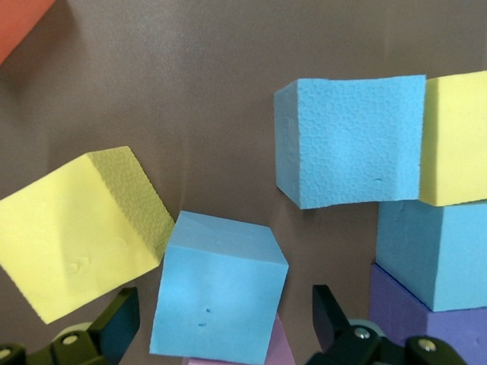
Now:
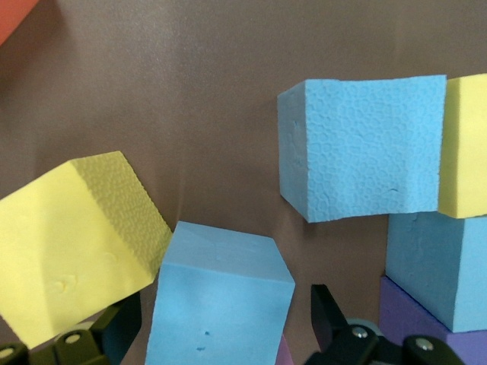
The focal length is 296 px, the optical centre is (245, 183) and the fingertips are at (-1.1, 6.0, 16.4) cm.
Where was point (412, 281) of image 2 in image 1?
[398, 267]
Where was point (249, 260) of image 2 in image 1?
[247, 245]
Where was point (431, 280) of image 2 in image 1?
[415, 265]
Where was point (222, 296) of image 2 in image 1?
[222, 276]
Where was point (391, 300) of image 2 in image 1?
[380, 286]
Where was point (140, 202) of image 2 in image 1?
[146, 194]
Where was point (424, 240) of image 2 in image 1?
[409, 228]
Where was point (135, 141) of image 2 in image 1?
[141, 135]
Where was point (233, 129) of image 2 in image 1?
[232, 125]
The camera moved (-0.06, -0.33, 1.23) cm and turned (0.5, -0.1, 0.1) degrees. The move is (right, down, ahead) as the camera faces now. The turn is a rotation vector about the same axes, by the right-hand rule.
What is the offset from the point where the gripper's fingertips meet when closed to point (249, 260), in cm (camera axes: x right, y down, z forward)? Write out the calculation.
In image 1: (247, 245)
Lens distortion: small
With the camera's turn undone = (247, 245) rotated by (-0.5, 0.1, -0.1) degrees = (248, 248)
Parallax in y = 248 − 260 = -12 px
Pixels from centre = 248 − 183 = 65 px
Depth = (focal length × move down − pixels from centre × move ahead) / parallax = (296 × (-0.33) − 65 × 1.23) / (-12) = (-97.68 − 79.95) / (-12) = -177.63 / (-12) = 14.8 cm
Right of the camera = (x − centre x) × depth / focal length = (249 − 245) × 14.8 / 296 = 0.2 cm
Down from the camera = (y − centre y) × depth / focal length = (260 − 183) × 14.8 / 296 = 3.9 cm
From the fingertips = (right, down, depth) − fingertips = (0.2, 3.9, 14.8) − (-1.1, 6.0, 16.4) = (1.3, -2.1, -1.6) cm
Would closing now pinch that exact spot? no
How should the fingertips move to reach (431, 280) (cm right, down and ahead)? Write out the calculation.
In image 1: (415, 265)
Lens distortion: small
With the camera's turn undone = (415, 265) rotated by (-0.5, 0.1, -0.1) degrees = (416, 268)
Parallax in x = 416 − 431 = -15 px
Pixels from centre = 416 − 245 = 171 px
Depth = (focal length × move right − pixels from centre × move ahead) / parallax = (296 × (-0.06) − 171 × 1.23) / (-15) = (-17.76 − 210.33) / (-15) = -228.09 / (-15) = 15.2 cm
Right of the camera ≈ 9.7 cm
Down from the camera ≈ 5.1 cm
From the fingertips = (right, down, depth) − fingertips = (9.7, 5.1, 15.2) − (-1.1, 6.0, 16.4) = (10.8, -0.9, -1.2) cm
Would closing now pinch that exact spot? no
